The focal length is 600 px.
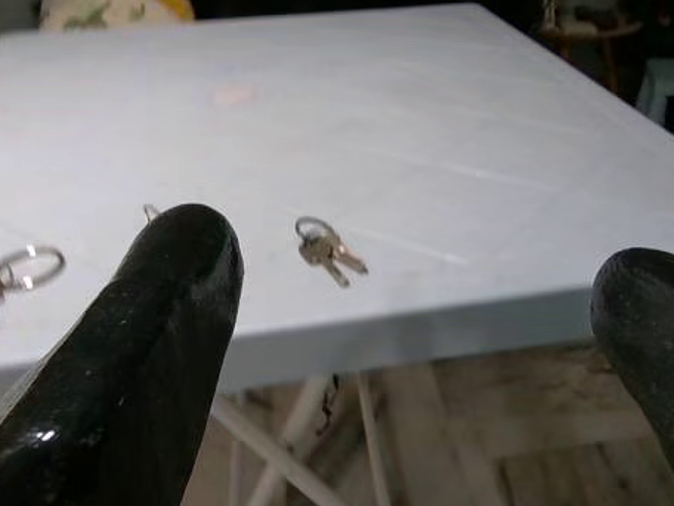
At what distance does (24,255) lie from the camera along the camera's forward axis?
438 mm

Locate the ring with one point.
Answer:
(5, 275)

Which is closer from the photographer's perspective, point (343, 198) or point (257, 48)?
point (343, 198)

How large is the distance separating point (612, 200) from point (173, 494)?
16.59 inches

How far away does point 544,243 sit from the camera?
0.392 m

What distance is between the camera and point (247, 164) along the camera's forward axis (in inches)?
20.72

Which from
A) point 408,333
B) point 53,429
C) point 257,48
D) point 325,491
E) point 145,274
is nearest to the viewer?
point 53,429

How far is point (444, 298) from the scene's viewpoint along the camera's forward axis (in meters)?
0.355

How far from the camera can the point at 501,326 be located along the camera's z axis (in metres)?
0.355

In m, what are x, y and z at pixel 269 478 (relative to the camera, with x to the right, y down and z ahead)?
(-0.080, 0.271, 0.744)

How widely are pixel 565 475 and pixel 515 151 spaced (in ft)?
2.299

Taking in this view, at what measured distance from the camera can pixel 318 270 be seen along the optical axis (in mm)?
391

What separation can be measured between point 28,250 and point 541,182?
382 millimetres

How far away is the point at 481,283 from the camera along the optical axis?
0.363m

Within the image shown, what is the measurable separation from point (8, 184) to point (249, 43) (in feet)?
1.477

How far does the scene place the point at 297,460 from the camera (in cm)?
69.4

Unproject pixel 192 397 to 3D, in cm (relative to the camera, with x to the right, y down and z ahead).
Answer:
(-1.9, 1.9, 8.0)

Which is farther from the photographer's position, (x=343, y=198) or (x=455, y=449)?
(x=455, y=449)
